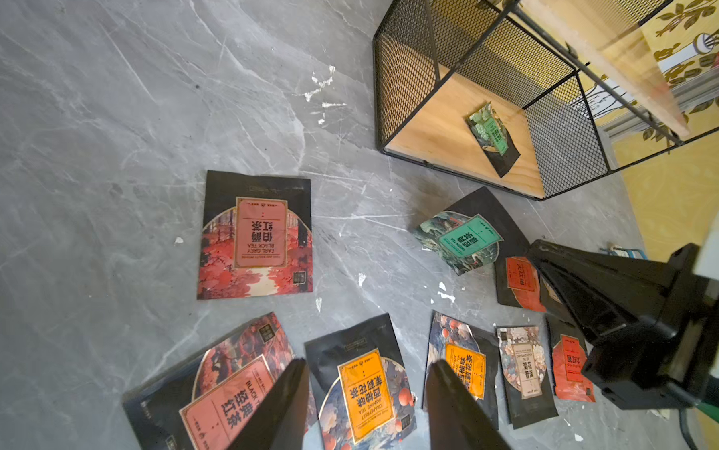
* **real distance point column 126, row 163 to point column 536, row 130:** 53 cm.
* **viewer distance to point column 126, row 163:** 18 cm.
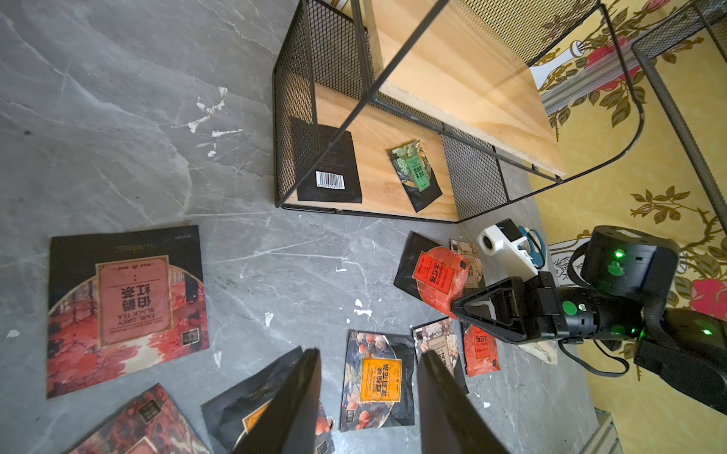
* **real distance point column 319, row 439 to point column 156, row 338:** 15 cm.
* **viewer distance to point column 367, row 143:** 34 cm.
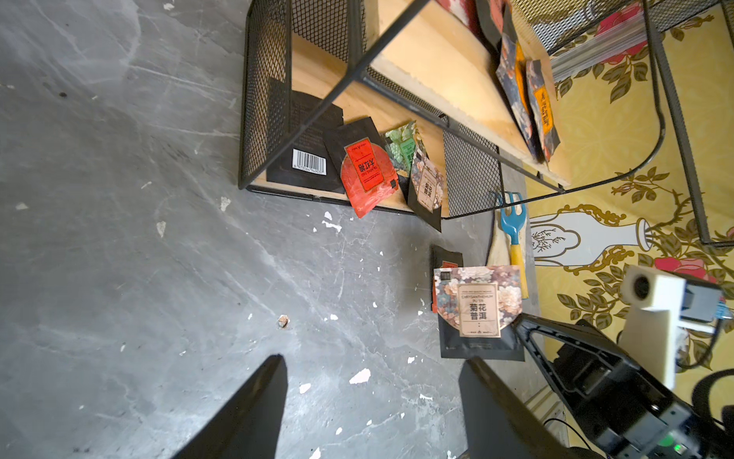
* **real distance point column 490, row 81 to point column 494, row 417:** 17 cm.
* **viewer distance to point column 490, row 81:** 17 cm.
